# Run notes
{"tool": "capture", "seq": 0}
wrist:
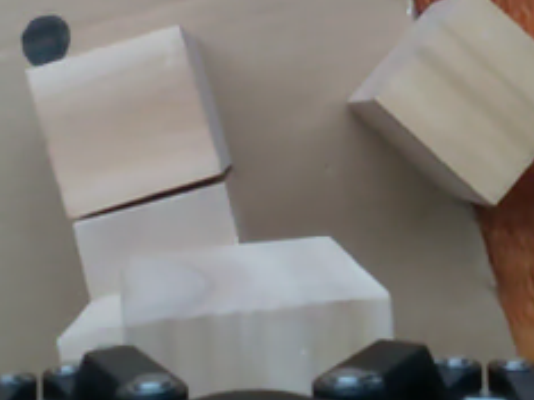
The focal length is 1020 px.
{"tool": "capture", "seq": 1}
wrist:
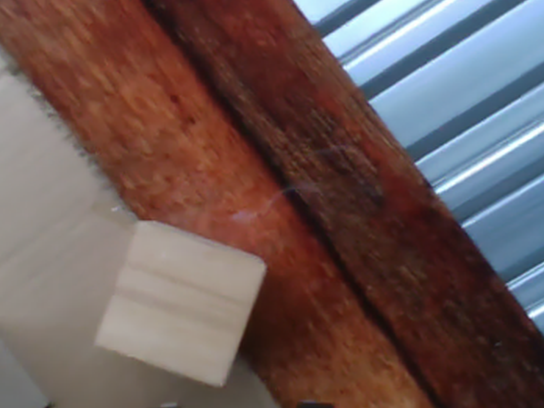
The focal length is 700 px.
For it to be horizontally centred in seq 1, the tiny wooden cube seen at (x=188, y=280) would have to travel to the right.
